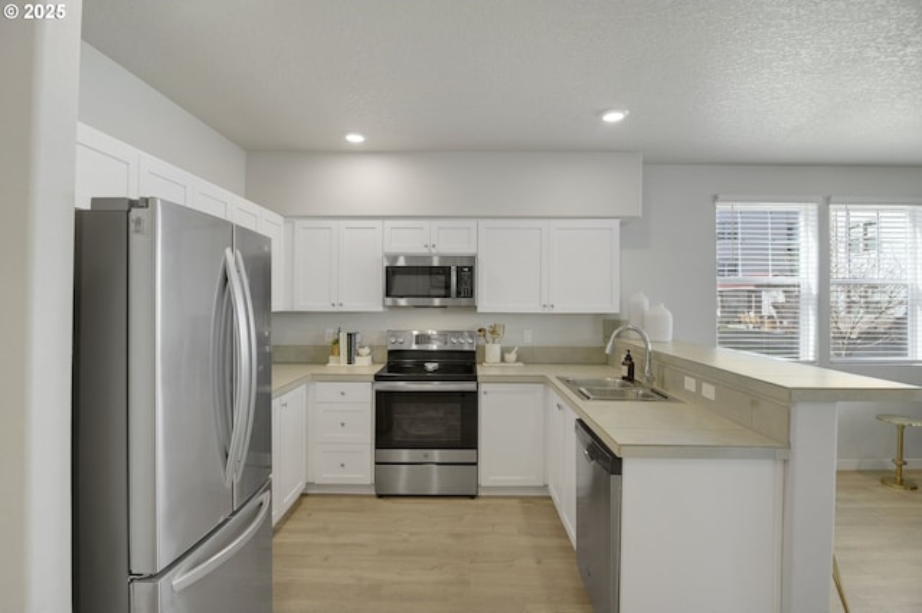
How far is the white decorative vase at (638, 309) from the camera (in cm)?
357.6
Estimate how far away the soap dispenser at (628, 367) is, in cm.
313.3
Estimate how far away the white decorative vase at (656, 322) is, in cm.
324.6
